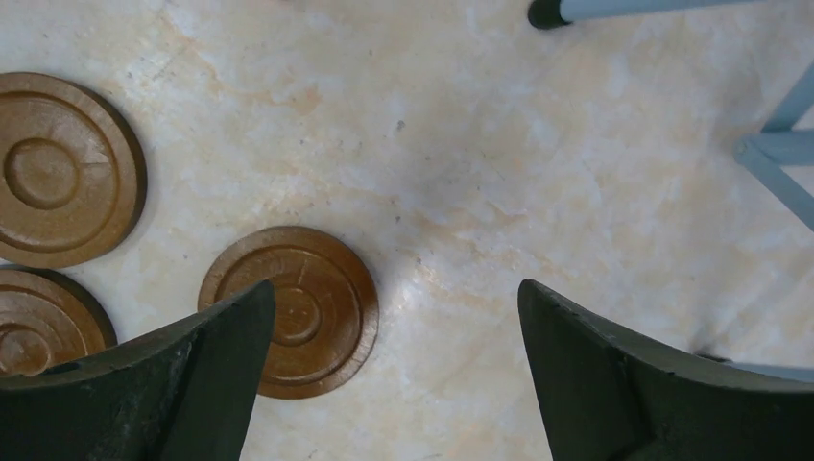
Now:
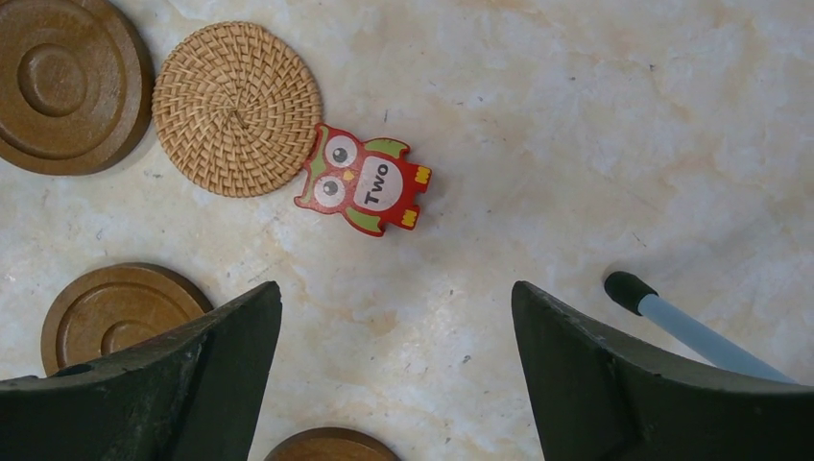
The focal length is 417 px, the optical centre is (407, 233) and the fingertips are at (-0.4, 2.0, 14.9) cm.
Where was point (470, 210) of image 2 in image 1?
out of view
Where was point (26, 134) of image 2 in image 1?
out of view
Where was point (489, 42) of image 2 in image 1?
out of view
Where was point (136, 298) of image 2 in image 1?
[31, 110]
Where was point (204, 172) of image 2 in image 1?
out of view
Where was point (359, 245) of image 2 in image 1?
[263, 17]
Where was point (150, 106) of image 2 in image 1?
out of view
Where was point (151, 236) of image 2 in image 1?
[33, 44]
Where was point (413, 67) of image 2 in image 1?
out of view
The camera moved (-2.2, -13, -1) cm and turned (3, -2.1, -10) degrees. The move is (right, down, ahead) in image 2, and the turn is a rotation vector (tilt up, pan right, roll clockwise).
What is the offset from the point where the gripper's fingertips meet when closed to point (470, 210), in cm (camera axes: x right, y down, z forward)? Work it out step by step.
In image 1: out of view, so can't triangulate
Estimated depth: about 25.1 cm
Right of the camera = (x - centre x) * depth / focal length = (470 - 407) * 25.1 / 417 = 3.8 cm
Down from the camera = (y - centre y) * depth / focal length = (210 - 233) * 25.1 / 417 = -1.4 cm
Offset = (right, down, depth) - fingertips = (3.8, -1.4, 25.1) - (-0.4, 2.0, 14.9) = (4.2, -3.4, 10.2) cm
Would closing now pinch that exact spot? no
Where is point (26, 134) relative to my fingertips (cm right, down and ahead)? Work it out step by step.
In image 1: out of view, so can't triangulate
Estimated depth: about 23.9 cm
Right of the camera: about -22.2 cm
Down from the camera: about -5.7 cm
Offset = (right, down, depth) - fingertips = (-22.2, -5.7, 23.9) - (-0.4, 2.0, 14.9) = (-21.8, -7.7, 9.0) cm
Would closing now pinch that exact spot? no
